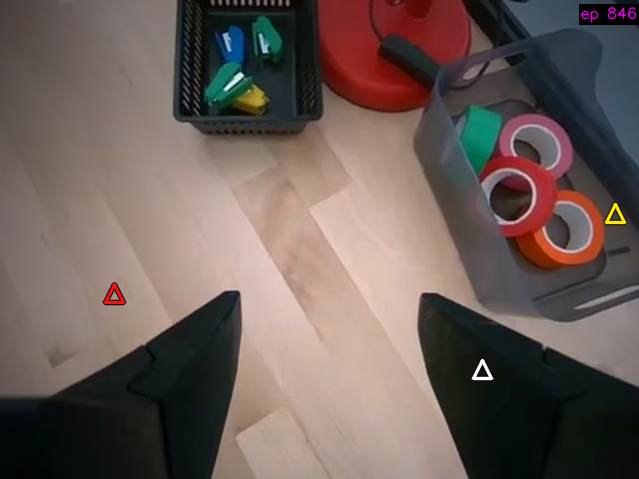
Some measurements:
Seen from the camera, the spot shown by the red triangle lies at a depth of 335mm.
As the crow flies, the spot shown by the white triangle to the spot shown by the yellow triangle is 376mm.
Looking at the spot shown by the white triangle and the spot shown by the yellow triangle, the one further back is the spot shown by the yellow triangle.
